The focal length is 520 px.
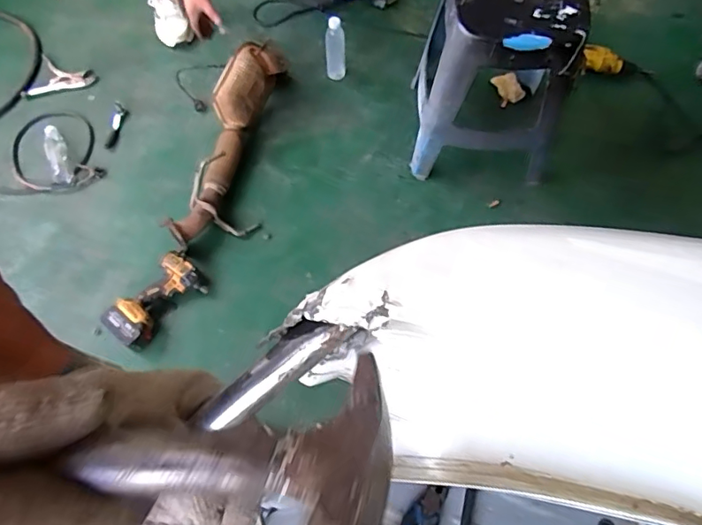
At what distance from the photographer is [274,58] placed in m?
1.495

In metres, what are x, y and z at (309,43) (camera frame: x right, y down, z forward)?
(-0.140, -0.737, 1.721)

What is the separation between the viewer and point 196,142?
155.3 centimetres

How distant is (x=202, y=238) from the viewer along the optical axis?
4.663 ft

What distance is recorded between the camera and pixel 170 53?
169.8 cm

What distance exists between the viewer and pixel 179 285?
130.6 centimetres

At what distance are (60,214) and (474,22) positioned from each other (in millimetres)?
1233

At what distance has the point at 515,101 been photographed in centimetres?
159.6

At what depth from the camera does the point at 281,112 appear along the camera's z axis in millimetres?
1606

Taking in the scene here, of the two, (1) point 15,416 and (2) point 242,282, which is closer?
(1) point 15,416

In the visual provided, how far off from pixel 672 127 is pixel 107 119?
170.8cm

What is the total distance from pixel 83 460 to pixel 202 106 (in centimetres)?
157.0

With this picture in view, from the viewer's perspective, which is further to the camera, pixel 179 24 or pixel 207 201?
pixel 179 24

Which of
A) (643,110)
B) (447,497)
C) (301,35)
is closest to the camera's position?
(447,497)

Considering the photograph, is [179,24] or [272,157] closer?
[272,157]

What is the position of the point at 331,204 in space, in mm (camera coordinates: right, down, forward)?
(-58, -167, 1475)

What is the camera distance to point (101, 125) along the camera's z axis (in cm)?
158.4

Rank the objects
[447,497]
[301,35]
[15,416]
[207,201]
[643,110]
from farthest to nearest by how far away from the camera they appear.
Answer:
[301,35]
[643,110]
[207,201]
[447,497]
[15,416]

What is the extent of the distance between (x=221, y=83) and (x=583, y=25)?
934mm

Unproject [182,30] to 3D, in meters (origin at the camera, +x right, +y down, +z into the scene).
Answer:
(-0.562, -0.774, 1.694)

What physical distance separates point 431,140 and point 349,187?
0.276 m

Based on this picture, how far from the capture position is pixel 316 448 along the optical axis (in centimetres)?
16.7

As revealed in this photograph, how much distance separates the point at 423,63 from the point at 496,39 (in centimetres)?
39.8
